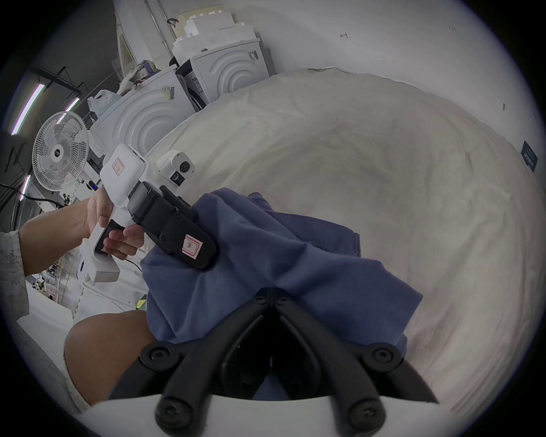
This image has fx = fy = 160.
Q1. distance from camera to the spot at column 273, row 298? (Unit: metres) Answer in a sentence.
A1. In this image, the depth of the spot at column 273, row 298 is roughly 0.09 metres.

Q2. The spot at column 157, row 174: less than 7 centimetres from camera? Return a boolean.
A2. false

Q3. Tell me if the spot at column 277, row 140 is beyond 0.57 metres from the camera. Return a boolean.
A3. false

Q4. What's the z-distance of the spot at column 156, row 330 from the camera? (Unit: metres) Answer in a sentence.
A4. From where the picture was taken, the spot at column 156, row 330 is about 0.10 metres away.

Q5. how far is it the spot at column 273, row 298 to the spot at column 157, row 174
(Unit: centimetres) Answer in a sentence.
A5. Between the spot at column 273, row 298 and the spot at column 157, row 174, the distance is 18 centimetres.

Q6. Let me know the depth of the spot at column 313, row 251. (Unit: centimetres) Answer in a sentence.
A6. The spot at column 313, row 251 appears at a camera distance of 11 centimetres.

